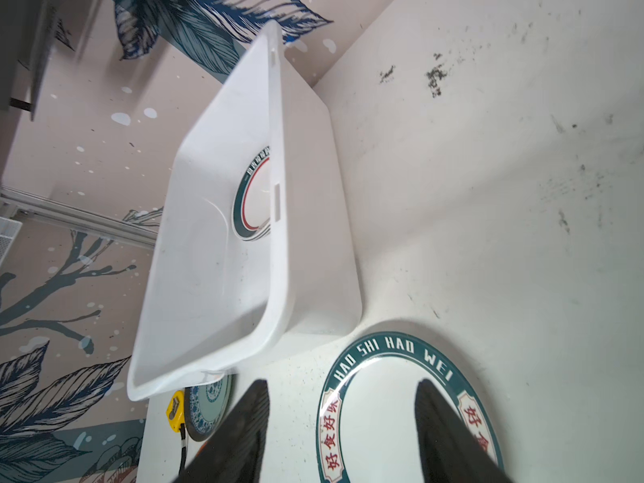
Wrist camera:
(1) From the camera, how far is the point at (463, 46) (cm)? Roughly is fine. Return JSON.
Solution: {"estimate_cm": 32}
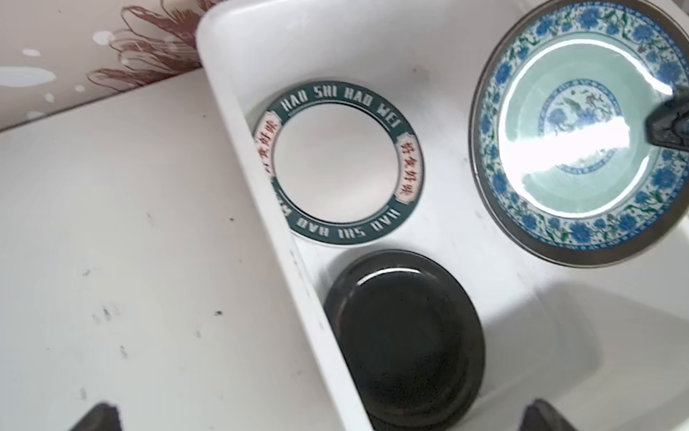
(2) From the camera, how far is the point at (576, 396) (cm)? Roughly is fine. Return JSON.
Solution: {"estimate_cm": 48}
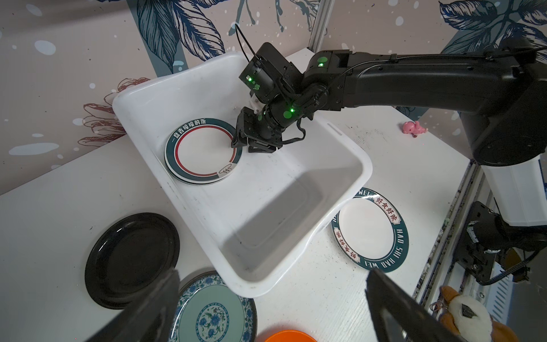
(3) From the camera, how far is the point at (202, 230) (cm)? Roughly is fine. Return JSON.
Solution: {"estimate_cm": 26}
